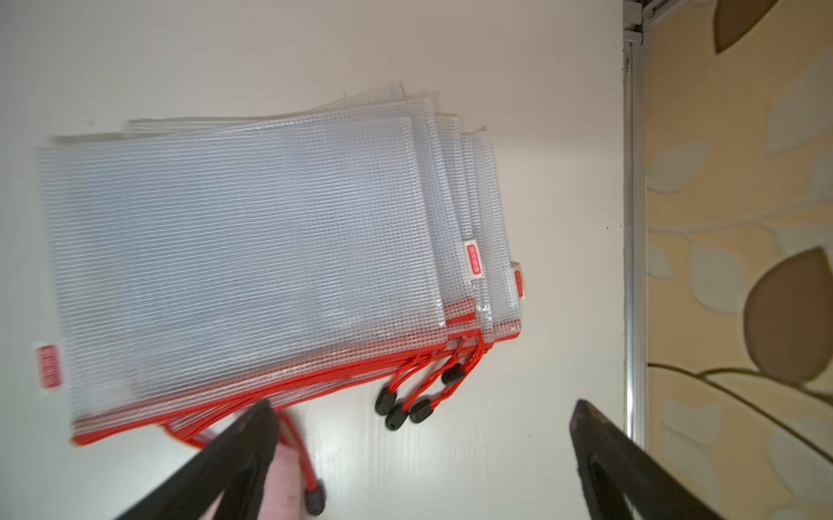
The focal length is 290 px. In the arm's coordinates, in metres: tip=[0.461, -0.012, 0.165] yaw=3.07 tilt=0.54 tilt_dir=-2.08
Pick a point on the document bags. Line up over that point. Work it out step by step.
Document bags: pixel (253, 252)
Spot straight below the gripper: (374, 330)
Error right in the image: about -0.090 m
Error up in the image: about 0.056 m
Image right, in the arm's axes = (cos(yaw), sin(yaw)) = (cos(3.07), sin(3.07)) = (-0.997, 0.072)
Image up, in the arm's axes = (-sin(yaw), cos(yaw)) = (-0.072, -0.997)
Move = error right * image right + error up * image up = -0.090 * (-0.997, 0.072) + 0.056 * (-0.072, -0.997) = (0.086, -0.062) m
Goal = tip + move = (0.461, -0.012) + (0.086, -0.062) = (0.547, -0.074) m
Length of the move = sqrt(0.086^2 + (-0.062)^2) = 0.106 m
Lined up to begin with (within 0.02 m)? 0.106 >= 0.02, so no
